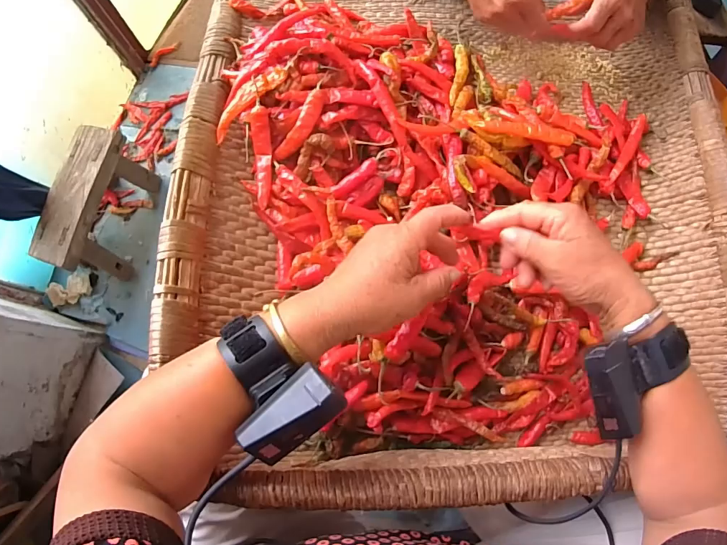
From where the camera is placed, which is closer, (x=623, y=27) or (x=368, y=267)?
(x=368, y=267)

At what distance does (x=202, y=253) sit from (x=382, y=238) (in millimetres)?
177

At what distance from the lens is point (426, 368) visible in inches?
15.95

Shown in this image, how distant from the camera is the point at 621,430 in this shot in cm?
25.1

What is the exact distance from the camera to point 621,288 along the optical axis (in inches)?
10.42

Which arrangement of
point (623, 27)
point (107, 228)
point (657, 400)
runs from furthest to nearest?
point (107, 228)
point (623, 27)
point (657, 400)

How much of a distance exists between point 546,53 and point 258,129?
0.373 meters

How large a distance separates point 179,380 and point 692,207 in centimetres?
53.0

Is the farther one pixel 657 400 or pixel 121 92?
pixel 121 92

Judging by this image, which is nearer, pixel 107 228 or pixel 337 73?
pixel 337 73

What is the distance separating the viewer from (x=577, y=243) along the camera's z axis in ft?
0.923

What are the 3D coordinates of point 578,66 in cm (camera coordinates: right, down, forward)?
(27.6, -26.6, 47.6)

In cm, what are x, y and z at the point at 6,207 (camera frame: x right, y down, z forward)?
(-65.0, -12.2, 60.7)

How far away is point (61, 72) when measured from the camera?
686 millimetres

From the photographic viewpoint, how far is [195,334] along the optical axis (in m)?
0.352

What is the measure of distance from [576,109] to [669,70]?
6.09 inches

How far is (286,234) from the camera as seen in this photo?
42.6cm

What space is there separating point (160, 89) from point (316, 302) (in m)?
0.925

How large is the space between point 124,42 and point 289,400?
100.7cm

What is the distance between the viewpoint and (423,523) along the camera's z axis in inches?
27.02

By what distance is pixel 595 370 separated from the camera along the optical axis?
0.250 m

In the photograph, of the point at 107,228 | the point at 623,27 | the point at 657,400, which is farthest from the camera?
the point at 107,228

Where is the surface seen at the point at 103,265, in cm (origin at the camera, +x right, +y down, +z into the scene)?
(-52.2, -1.6, 77.9)
